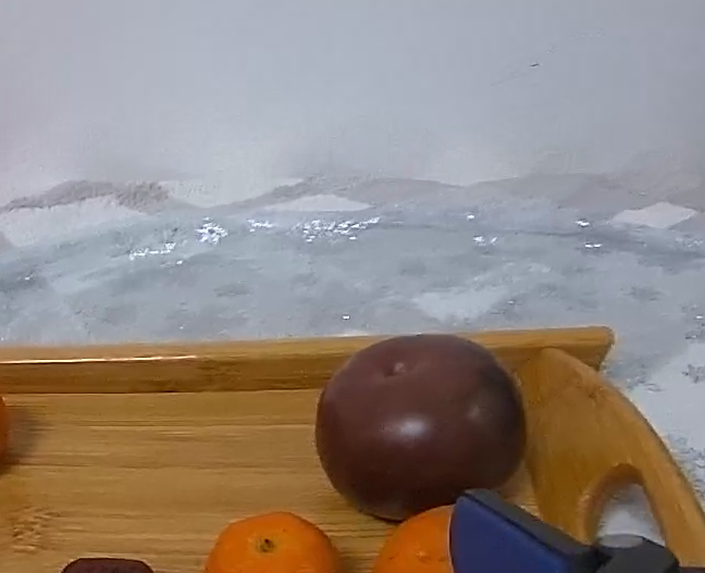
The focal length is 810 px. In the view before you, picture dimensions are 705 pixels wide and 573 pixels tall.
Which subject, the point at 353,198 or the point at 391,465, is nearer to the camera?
the point at 391,465

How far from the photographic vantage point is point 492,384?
0.239 metres

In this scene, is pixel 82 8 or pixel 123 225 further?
pixel 82 8

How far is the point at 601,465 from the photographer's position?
0.795ft

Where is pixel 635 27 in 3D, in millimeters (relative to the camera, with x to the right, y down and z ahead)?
(224, -196, 579)

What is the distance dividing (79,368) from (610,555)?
25.4cm

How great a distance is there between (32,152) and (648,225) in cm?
46.4

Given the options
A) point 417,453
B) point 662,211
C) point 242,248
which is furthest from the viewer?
point 662,211

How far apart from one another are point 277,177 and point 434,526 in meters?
0.453

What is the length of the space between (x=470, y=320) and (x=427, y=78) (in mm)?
278

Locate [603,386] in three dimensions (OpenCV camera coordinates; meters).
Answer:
(0.086, 0.033, 0.267)

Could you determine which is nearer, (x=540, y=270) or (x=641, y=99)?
(x=540, y=270)

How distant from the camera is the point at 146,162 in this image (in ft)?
2.033

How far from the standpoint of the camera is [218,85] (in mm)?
593

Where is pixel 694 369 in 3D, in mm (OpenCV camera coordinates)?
(153, 35, 335)

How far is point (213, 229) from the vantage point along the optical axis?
0.478 meters

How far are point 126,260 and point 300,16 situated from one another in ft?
0.782

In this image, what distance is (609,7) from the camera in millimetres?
572

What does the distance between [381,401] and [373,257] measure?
8.33 inches

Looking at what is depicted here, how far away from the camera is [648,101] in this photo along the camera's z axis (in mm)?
606

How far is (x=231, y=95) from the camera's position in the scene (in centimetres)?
59.7

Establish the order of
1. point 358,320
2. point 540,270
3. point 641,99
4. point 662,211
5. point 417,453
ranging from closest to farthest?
point 417,453, point 358,320, point 540,270, point 662,211, point 641,99

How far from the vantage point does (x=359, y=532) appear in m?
0.246
